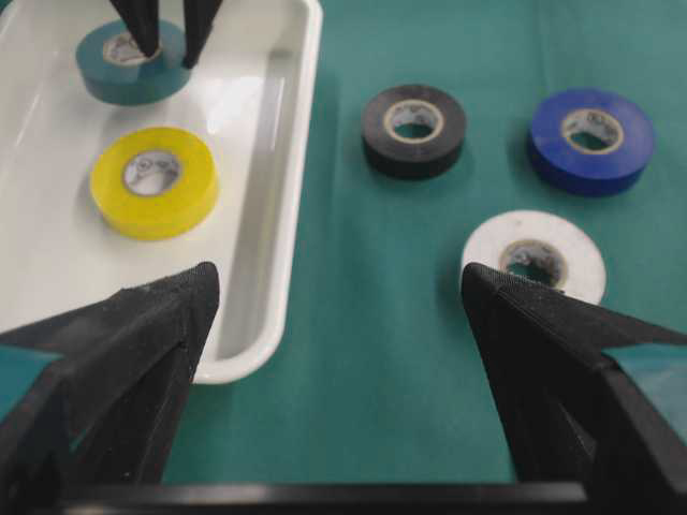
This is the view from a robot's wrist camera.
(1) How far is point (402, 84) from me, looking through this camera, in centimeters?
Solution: approx. 48.1 cm
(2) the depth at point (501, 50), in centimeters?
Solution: approx. 49.5 cm
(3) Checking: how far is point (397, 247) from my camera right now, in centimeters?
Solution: approx. 40.9 cm
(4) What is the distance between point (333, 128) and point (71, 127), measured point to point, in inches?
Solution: approx. 7.1 in
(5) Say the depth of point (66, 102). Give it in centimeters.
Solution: approx. 48.4 cm
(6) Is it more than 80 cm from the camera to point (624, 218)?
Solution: nope
